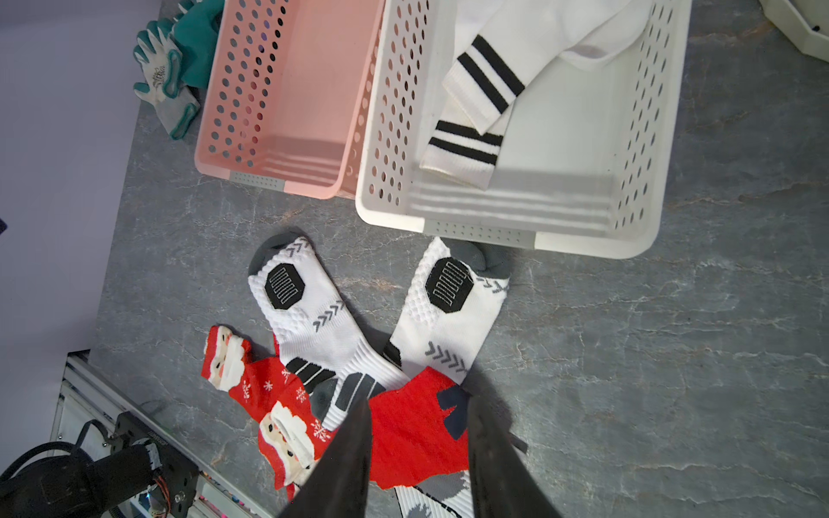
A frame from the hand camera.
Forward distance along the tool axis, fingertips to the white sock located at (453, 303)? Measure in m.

The white sock located at (453, 303): 0.170 meters.

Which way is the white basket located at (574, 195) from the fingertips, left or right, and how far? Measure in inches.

About 5.4 inches to the right, I think.

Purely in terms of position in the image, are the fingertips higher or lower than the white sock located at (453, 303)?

In the image, the fingertips appear lower than the white sock located at (453, 303).

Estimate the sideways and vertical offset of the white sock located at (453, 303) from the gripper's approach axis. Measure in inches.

Move 1.4 inches to the right and 3.2 inches down.

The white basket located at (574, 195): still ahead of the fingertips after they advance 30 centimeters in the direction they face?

No

